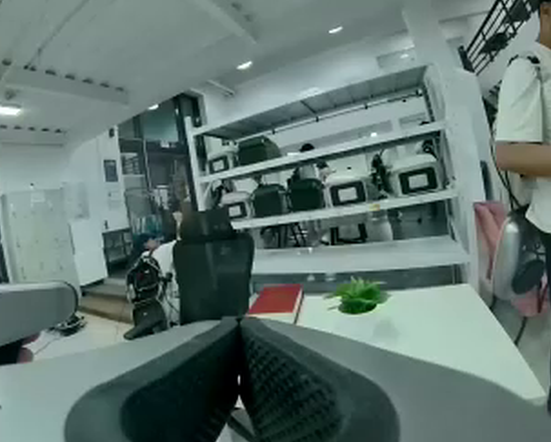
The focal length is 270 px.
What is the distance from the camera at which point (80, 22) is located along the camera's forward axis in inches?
62.65

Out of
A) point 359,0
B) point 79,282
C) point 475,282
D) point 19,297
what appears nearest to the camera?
point 19,297

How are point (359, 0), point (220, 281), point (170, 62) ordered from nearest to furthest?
point (220, 281) < point (359, 0) < point (170, 62)

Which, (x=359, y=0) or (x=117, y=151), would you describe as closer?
(x=359, y=0)

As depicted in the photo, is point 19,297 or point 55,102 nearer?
point 19,297

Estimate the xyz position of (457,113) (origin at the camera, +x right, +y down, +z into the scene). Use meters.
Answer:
(1.350, -0.739, 1.763)

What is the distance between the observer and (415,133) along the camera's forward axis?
1633 mm

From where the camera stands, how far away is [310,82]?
6.878 meters

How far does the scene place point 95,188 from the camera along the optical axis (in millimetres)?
4397

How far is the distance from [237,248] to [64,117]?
394.1cm

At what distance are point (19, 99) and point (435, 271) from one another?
4927 mm

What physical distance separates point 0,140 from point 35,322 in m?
5.140

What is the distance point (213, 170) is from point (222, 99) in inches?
249.31

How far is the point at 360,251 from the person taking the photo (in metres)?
2.228

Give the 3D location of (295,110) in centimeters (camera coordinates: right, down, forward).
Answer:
(17.8, -89.8, 213.3)

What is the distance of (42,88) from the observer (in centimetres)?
204.8

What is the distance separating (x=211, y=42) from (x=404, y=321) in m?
3.003

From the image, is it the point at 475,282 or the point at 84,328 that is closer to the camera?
the point at 475,282

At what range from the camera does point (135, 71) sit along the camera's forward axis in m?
2.694

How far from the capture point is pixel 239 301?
1.393m

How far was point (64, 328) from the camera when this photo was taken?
8.633ft

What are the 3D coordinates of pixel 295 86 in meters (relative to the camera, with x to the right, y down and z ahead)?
(0.617, -3.662, 7.004)

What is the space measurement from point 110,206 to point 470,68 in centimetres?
890.5
